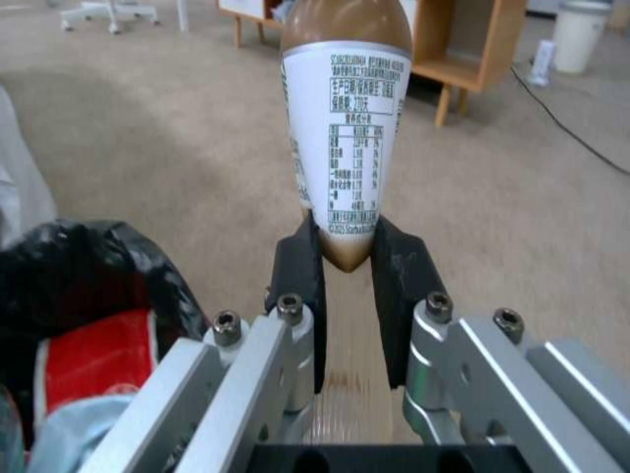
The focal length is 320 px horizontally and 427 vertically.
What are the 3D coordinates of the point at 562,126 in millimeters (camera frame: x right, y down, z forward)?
(1064, -363, 1371)

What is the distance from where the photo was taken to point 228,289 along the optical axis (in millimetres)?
713

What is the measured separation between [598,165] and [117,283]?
1484mm

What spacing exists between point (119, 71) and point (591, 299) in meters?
2.116

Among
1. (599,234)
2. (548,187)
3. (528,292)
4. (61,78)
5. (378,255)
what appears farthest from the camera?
(61,78)

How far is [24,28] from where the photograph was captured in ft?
7.763

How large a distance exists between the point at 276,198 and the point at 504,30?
0.944 metres

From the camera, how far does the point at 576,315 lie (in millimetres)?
686

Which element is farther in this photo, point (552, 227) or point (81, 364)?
point (552, 227)

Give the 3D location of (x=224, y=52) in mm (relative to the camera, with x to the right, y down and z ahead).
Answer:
(-585, -890, 2028)

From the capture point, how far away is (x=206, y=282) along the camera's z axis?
2.371 feet

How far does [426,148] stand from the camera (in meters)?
1.207

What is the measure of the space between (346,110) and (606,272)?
0.979 metres

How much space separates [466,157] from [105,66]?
1.916m

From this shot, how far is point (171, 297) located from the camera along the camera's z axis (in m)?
0.240

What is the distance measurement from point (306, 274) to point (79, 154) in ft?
4.340

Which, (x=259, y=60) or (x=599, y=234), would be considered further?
(x=259, y=60)

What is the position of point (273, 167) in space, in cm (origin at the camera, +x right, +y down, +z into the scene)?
(-14.4, -18.0, 107.9)

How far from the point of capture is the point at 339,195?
105 millimetres

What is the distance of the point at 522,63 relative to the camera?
6.624 ft

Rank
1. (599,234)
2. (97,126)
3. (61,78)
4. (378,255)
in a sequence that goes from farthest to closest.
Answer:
(61,78)
(97,126)
(599,234)
(378,255)

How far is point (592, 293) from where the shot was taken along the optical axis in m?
0.730
